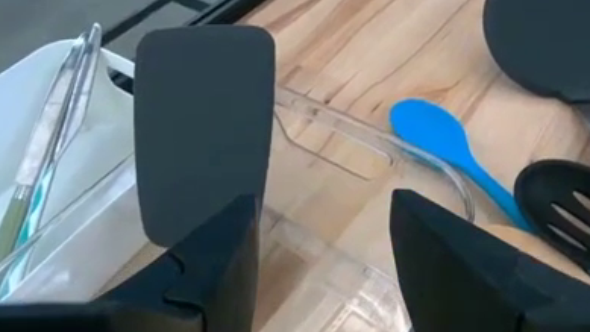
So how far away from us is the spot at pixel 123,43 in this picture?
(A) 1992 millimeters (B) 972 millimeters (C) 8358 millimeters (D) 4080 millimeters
(A)
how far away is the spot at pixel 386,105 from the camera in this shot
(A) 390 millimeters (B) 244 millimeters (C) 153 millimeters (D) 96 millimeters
(A)
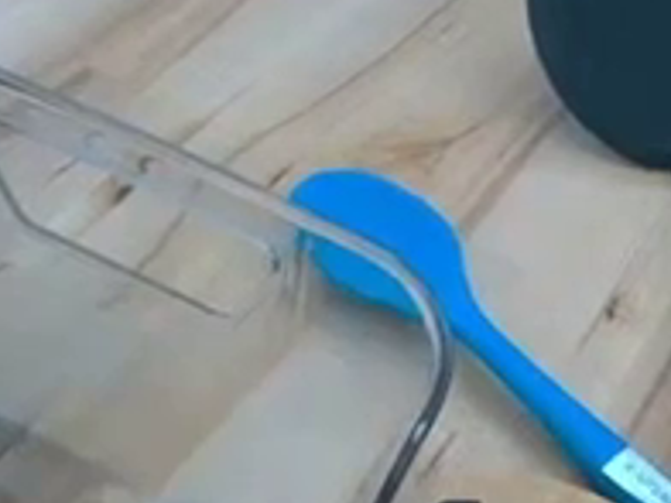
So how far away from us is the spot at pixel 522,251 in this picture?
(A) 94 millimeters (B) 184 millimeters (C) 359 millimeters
(C)
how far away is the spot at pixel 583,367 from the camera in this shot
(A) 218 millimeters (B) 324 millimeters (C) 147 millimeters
(B)
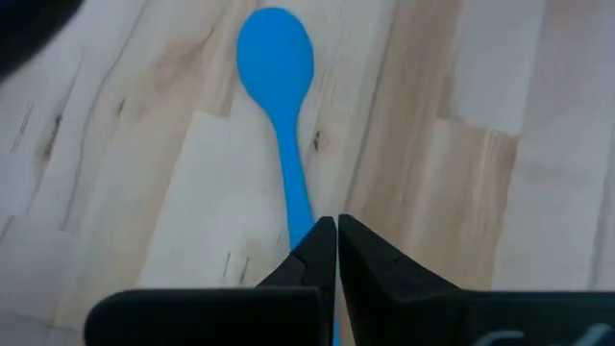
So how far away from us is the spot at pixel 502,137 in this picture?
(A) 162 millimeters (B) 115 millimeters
(A)
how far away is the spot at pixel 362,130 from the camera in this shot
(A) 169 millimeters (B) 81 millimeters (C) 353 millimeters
(A)
